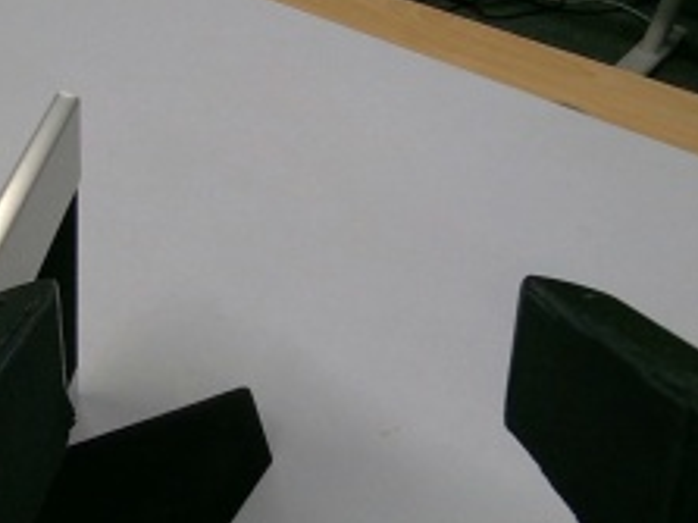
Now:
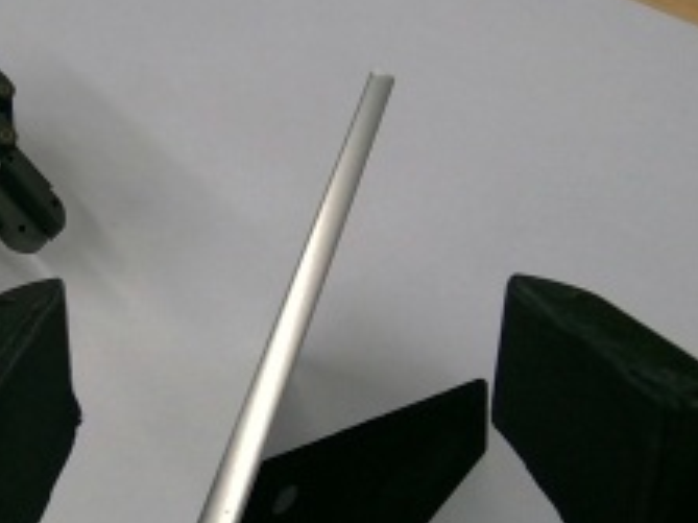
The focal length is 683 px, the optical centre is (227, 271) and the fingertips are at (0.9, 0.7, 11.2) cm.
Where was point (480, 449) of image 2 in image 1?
[265, 460]
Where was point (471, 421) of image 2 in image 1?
[244, 430]
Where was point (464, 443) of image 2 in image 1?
[243, 453]
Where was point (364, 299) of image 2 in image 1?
[157, 328]
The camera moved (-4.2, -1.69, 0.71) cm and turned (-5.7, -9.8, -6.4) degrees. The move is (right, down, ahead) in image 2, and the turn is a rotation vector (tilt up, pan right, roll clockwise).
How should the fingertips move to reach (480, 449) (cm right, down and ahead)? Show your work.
Match in image 1: (265, 460)
Lens distortion: small
Without the rotation = (265, 460) rotated by (5.7, 9.8, 6.4) degrees = (364, 401)
Parallax in x = 364 - 480 = -116 px
Pixels from centre = 364 - 227 = 137 px
Depth = (focal length * move right - pixels from centre * move ahead) / parallax = (683 * (-4.2) - 137 * 0.71) / (-116) = (-2868.6 - 97.27) / (-116) = -2965.87 / (-116) = 25.6 cm
Right of the camera = (x - centre x) * depth / focal length = (480 - 227) * 25.6 / 683 = 9.5 cm
Down from the camera = (y - centre y) * depth / focal length = (449 - 271) * 25.6 / 683 = 6.7 cm
From the fingertips = (right, down, depth) - fingertips = (9.5, 6.7, 25.6) - (0.9, 0.7, 11.2) = (8.6, 6.0, 14.4) cm
If I closed now, would that point be between the fingertips? no
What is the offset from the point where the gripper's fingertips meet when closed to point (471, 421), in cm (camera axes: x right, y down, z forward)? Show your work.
Match in image 1: (244, 430)
Lens distortion: small
Without the rotation = (244, 430) rotated by (5.7, 9.8, 6.4) degrees = (347, 369)
Parallax in x = 347 - 471 = -124 px
Pixels from centre = 347 - 227 = 120 px
Depth = (focal length * move right - pixels from centre * move ahead) / parallax = (683 * (-4.2) - 120 * 0.71) / (-124) = (-2868.6 - 85.2) / (-124) = -2953.8 / (-124) = 23.8 cm
Right of the camera = (x - centre x) * depth / focal length = (471 - 227) * 23.8 / 683 = 8.5 cm
Down from the camera = (y - centre y) * depth / focal length = (421 - 271) * 23.8 / 683 = 5.2 cm
From the fingertips = (right, down, depth) - fingertips = (8.5, 5.2, 23.8) - (0.9, 0.7, 11.2) = (7.6, 4.5, 12.6) cm
If I closed now, would that point be between the fingertips? no
